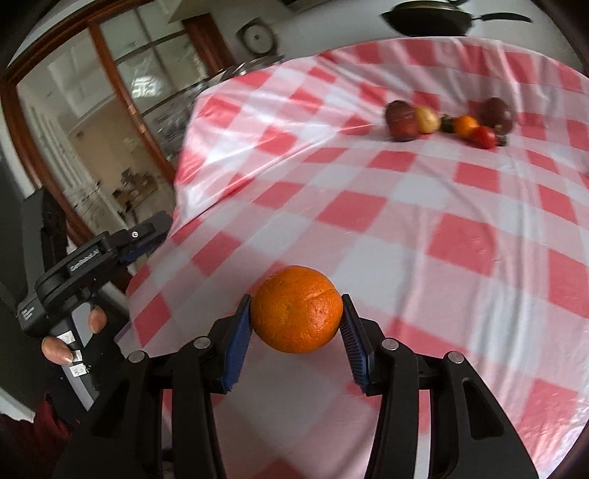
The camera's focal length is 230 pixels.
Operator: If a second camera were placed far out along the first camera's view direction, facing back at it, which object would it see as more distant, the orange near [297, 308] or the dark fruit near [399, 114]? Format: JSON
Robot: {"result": "the orange"}
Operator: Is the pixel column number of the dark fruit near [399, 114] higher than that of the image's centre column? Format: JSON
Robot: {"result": "yes"}
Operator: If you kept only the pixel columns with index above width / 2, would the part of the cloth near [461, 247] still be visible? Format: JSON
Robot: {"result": "yes"}
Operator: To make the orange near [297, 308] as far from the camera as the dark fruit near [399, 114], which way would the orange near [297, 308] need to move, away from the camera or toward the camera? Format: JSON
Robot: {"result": "away from the camera"}
